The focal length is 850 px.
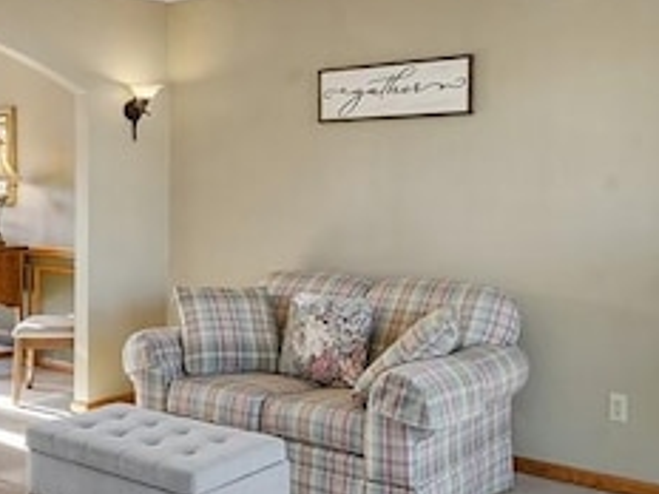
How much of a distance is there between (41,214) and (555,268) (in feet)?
14.1

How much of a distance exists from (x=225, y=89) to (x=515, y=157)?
202cm

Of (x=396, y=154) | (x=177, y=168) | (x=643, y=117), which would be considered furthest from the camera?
(x=177, y=168)

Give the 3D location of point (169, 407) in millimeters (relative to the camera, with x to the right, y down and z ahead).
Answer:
(-721, 719, 3963)

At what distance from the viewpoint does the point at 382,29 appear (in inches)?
175

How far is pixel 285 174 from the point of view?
4.92m

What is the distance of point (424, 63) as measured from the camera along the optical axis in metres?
4.25

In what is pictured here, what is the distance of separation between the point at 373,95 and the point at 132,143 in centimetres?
170

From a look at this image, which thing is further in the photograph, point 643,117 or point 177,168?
point 177,168

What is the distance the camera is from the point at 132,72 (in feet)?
17.4

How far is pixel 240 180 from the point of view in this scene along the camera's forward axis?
17.0 ft

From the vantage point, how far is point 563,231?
384cm

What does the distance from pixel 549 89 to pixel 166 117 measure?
2.65 metres

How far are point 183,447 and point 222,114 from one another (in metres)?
2.63

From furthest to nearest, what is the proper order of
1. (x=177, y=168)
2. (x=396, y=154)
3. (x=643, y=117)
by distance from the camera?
(x=177, y=168) → (x=396, y=154) → (x=643, y=117)

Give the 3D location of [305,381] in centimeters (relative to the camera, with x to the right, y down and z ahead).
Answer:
(-10, 61, 395)

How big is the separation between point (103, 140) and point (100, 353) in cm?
128

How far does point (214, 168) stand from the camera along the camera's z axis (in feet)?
17.4

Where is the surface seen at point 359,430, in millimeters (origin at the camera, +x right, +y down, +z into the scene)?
(122, 701, 3344)

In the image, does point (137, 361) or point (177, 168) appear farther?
point (177, 168)

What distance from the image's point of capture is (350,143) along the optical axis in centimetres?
462

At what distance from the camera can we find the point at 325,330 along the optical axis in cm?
392
